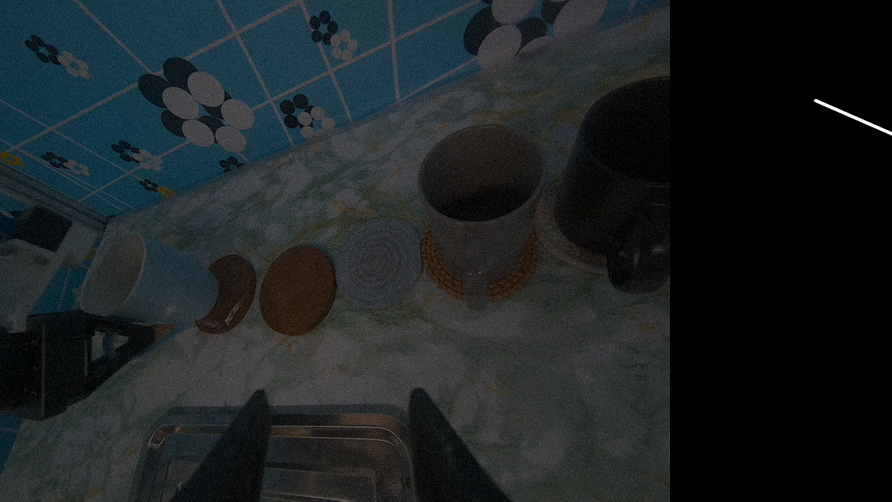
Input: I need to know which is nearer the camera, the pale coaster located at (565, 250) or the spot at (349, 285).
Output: The pale coaster located at (565, 250)
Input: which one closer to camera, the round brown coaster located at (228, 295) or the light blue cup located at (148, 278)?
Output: The light blue cup
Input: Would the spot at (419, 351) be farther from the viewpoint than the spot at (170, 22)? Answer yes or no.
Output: No
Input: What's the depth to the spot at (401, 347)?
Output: Approx. 0.28m
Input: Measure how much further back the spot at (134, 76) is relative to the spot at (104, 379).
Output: Approx. 0.18m
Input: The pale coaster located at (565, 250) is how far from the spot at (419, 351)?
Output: Approx. 0.16m
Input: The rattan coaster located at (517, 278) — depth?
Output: Approx. 0.26m
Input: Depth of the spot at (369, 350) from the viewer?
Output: Approx. 0.30m
